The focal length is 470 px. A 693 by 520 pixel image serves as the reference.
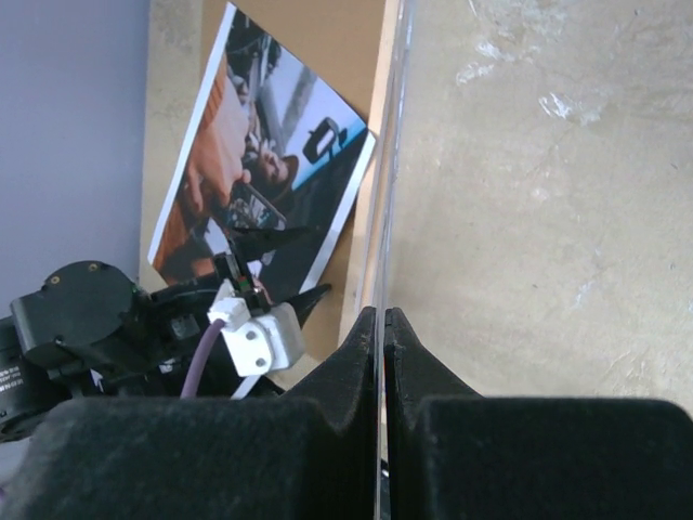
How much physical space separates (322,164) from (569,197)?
9.77 inches

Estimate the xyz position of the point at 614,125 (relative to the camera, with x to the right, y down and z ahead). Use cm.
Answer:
(17.9, -9.0, 29.9)

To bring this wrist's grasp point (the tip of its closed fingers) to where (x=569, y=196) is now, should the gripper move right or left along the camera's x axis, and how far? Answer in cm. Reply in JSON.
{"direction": "right", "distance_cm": 14.7}

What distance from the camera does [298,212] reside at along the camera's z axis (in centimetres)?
51.6

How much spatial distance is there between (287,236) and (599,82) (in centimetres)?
27.7

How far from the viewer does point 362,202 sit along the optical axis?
0.455 metres

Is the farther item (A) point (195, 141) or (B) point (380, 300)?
(A) point (195, 141)

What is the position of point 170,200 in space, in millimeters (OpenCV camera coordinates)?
(-251, -85, 701)

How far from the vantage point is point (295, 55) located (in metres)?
0.498

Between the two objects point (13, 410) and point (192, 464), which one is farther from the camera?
point (13, 410)

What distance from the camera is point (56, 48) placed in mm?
673

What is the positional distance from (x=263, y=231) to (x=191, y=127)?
31.9cm

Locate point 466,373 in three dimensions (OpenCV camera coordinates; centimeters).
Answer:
(10.3, 9.7, 39.5)

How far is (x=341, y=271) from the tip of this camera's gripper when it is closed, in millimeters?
336

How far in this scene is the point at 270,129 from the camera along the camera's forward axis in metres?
0.534

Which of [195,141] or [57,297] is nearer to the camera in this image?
[57,297]

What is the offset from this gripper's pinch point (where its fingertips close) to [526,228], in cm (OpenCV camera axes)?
(12.5, -4.2, 19.8)

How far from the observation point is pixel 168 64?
0.669 metres

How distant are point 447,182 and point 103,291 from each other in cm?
26.5

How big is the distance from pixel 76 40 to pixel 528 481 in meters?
0.824

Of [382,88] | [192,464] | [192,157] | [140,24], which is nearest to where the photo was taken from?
[192,464]

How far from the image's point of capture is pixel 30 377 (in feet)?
1.108

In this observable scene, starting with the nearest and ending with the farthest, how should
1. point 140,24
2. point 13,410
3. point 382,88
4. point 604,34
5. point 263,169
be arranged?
point 604,34 < point 13,410 < point 382,88 < point 263,169 < point 140,24

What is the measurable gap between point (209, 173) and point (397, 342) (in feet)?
1.854

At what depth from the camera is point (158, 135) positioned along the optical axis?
2.319 ft

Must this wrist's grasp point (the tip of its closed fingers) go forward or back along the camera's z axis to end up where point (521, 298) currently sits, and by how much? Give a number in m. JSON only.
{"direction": "forward", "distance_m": 0.206}

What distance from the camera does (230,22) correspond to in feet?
1.856
